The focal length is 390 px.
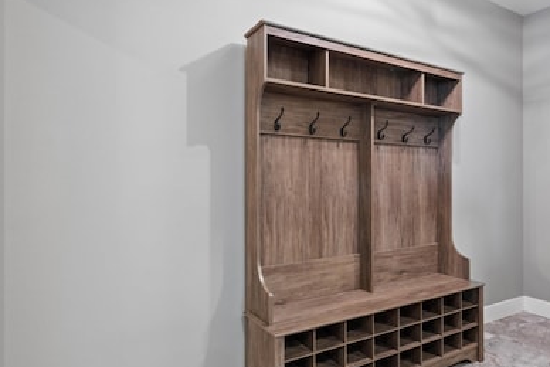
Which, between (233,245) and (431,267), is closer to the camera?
(233,245)

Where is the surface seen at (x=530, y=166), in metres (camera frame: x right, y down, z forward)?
(2.41, -0.16, 3.31)

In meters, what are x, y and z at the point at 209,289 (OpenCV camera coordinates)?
(-0.32, 0.56, 2.12)

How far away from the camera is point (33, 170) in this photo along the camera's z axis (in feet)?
6.07

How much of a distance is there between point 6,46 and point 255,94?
102cm

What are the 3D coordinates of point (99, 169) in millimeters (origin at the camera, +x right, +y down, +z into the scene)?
(-770, -61, 1947)

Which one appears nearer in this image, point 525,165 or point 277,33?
point 277,33

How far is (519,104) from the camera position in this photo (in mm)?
3386

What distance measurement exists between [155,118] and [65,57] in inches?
16.6

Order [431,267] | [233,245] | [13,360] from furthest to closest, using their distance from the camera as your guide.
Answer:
[431,267] > [233,245] > [13,360]

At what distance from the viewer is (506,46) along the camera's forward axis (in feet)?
10.9

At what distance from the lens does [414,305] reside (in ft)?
7.46

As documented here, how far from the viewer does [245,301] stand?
2196mm

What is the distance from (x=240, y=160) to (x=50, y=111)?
2.78 ft

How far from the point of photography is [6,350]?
180 centimetres

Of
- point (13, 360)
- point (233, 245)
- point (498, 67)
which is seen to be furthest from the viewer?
point (498, 67)

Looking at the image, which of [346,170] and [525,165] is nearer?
[346,170]

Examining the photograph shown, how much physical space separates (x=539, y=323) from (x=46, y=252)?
11.6 ft

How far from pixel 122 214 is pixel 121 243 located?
13 cm

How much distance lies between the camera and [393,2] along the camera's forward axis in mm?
2743

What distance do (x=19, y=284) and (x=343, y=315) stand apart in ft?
4.71

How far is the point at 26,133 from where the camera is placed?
1847mm

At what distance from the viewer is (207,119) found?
7.01 ft
